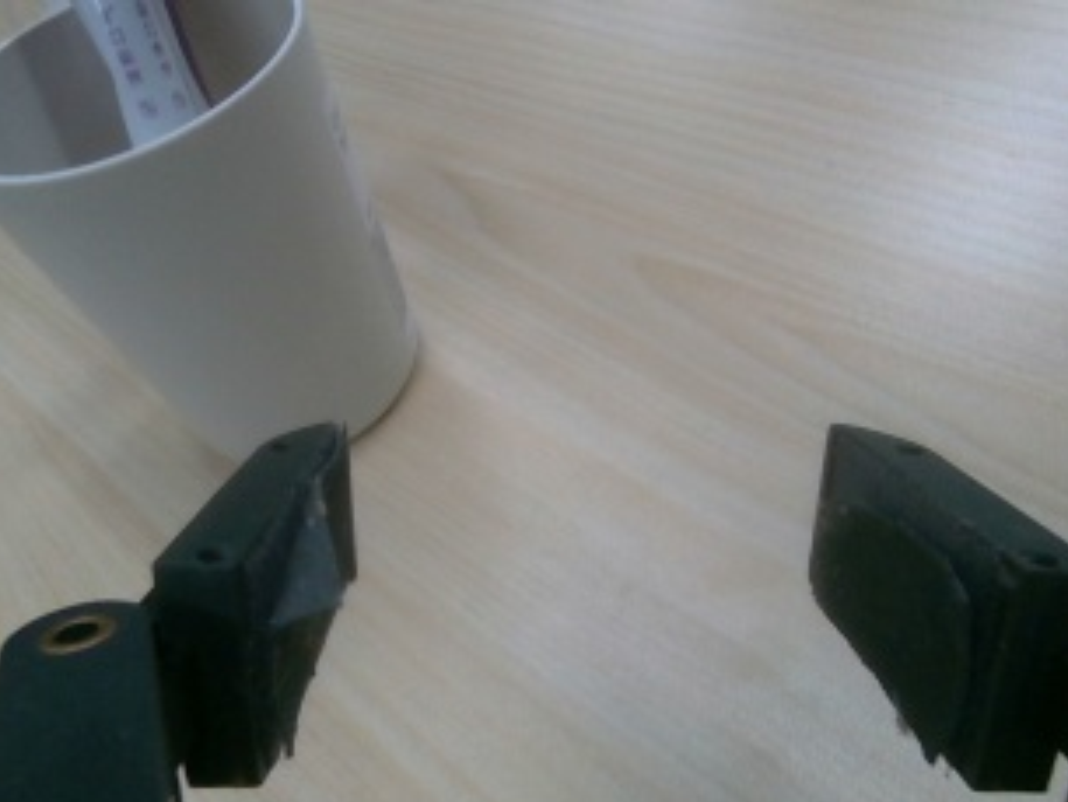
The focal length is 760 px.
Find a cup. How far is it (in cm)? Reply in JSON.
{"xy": [201, 236], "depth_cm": 14.9}
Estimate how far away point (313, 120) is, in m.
0.153
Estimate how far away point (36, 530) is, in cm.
21.3
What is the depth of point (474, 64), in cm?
31.5
